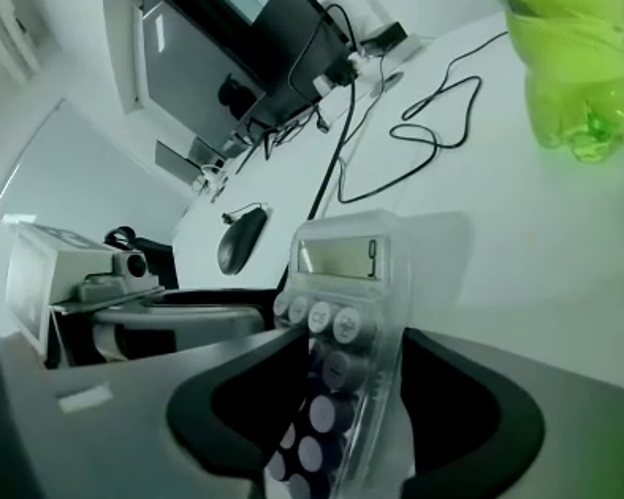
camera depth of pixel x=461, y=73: 18.5 cm
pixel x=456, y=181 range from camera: 13.8 cm
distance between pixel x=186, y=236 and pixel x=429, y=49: 114.2 cm
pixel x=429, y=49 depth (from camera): 27.2 cm
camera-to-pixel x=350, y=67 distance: 35.6 cm
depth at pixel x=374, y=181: 21.0 cm
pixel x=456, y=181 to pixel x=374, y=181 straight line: 8.5 cm
